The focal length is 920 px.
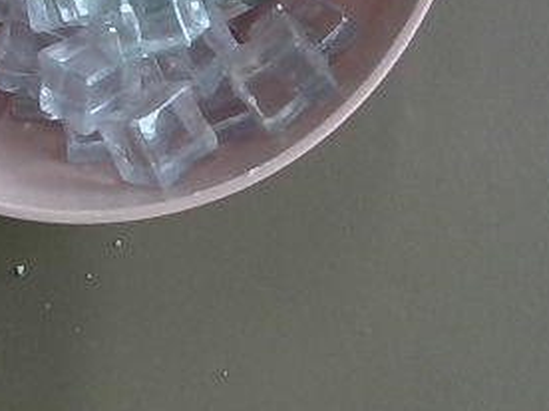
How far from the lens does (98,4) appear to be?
0.246 metres

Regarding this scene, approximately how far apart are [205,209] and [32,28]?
0.110m

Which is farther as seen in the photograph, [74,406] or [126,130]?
[74,406]

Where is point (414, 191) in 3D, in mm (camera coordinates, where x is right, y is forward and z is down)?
(51, 343, -5)

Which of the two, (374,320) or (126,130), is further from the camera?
(374,320)

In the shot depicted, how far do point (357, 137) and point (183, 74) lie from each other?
0.100 metres

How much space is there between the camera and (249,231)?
13.42 inches

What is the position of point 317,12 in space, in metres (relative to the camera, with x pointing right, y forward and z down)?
(0.013, 0.270, -0.057)

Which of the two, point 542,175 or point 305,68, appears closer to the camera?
point 305,68

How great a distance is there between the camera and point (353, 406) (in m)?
0.350

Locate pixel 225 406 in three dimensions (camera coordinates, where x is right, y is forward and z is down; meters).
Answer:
(-0.018, 0.347, 0.075)

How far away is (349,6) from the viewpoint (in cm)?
28.4

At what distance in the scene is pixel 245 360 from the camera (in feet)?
1.135

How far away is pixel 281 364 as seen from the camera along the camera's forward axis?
347 mm

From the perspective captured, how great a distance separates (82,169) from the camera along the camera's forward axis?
27.7 cm

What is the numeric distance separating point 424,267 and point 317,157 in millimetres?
57

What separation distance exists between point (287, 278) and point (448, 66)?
0.098 metres

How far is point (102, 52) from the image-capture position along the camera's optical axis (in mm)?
249

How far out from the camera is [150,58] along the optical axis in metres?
0.251

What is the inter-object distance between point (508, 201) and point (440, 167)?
0.028 meters

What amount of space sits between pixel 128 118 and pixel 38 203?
0.035 m
